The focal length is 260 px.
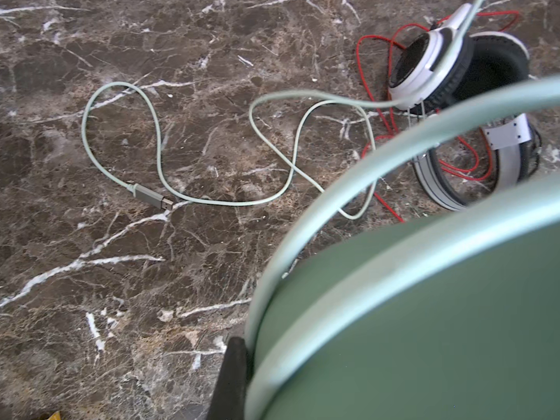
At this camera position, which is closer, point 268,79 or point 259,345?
point 259,345

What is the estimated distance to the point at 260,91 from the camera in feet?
1.190

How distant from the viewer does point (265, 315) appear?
0.289 feet

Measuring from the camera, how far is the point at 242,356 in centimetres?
8.1

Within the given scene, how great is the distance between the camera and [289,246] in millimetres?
80

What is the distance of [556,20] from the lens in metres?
0.528

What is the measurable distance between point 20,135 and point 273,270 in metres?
0.379

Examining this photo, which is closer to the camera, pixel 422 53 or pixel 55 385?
pixel 55 385

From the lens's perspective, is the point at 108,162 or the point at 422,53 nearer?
the point at 108,162

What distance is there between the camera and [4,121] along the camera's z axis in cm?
27.8

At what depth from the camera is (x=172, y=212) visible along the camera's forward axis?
0.299 m

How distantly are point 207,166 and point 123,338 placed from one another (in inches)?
7.90

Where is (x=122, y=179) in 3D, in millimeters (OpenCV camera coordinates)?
(-191, -35, 294)

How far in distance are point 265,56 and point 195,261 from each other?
0.949 feet

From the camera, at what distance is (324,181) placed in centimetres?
35.2

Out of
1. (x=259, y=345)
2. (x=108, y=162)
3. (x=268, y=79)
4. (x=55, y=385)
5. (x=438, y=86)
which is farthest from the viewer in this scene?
(x=268, y=79)

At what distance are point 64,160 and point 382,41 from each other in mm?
487

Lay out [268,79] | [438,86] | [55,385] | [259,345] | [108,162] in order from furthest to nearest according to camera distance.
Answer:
[268,79] > [438,86] > [108,162] > [55,385] > [259,345]

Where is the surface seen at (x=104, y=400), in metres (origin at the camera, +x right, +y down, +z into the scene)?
(-0.174, 0.176, 0.244)

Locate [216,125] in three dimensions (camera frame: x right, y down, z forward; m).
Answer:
(-0.087, -0.106, 0.337)

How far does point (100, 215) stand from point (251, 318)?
0.908ft

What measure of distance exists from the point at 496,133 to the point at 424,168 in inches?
5.69

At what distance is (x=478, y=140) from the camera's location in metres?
0.422
